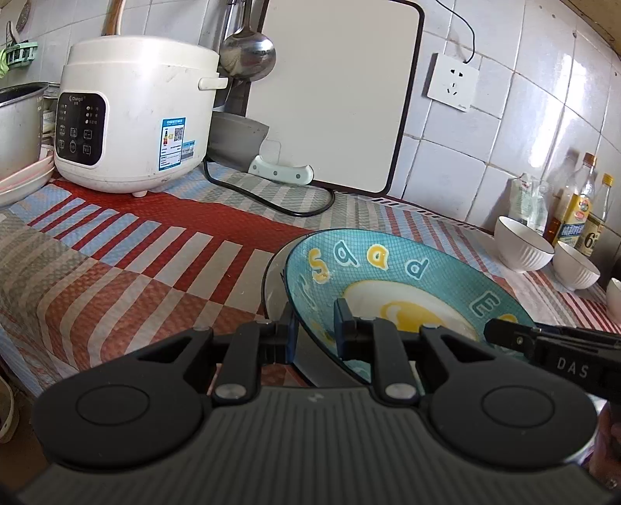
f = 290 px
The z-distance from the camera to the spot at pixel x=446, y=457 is 38 millimeters.
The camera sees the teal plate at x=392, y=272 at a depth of 244 millimeters.
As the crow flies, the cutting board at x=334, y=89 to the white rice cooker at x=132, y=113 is 314 millimeters.
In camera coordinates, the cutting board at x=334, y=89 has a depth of 434 millimeters.
